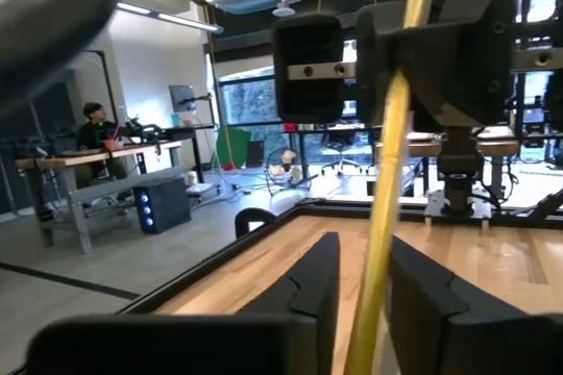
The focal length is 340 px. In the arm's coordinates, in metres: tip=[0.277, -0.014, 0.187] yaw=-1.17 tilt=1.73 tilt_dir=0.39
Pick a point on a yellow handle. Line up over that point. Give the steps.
Yellow handle: at (383, 177)
Spot straight below the gripper: below the image
Offset right in the image ≈ 0.007 m
Offset up in the image ≈ -0.007 m (as if seen from straight overhead; perspective puts the point's pixel above the landing spot)
Image right, in the arm's axes = (cos(yaw), sin(yaw)) = (cos(-1.17), sin(-1.17)) = (0.390, -0.921)
Image up, in the arm's axes = (-sin(yaw), cos(yaw)) = (0.921, 0.390)
Move = offset right × image right + offset up × image up = 0.007 × (0.390, -0.921) + (-0.007) × (0.921, 0.390) = (-0.004, -0.009) m
Goal = tip + move = (0.277, -0.014) + (-0.004, -0.009) = (0.273, -0.023) m
Distance to move = √((-0.004)² + (-0.009)²) = 0.010 m
Lined up before moving (within 0.02 m)? 0.010 < 0.02, so yes
